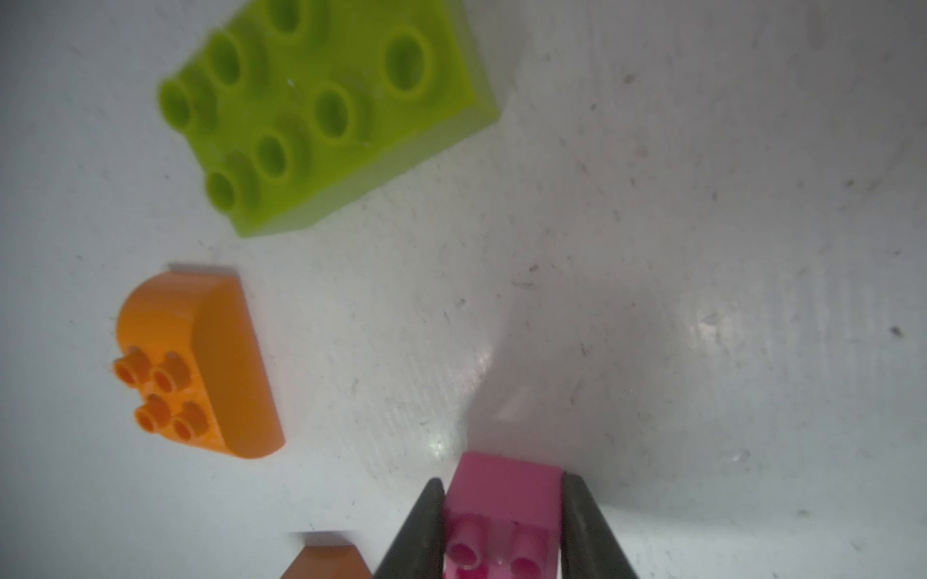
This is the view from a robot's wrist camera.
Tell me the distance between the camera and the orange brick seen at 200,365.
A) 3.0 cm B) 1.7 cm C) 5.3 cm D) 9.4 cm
D) 9.4 cm
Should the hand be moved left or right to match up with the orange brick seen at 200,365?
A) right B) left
B) left
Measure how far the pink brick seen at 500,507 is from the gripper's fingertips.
1.5 cm
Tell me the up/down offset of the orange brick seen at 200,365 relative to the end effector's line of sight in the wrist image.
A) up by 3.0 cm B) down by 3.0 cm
A) up by 3.0 cm
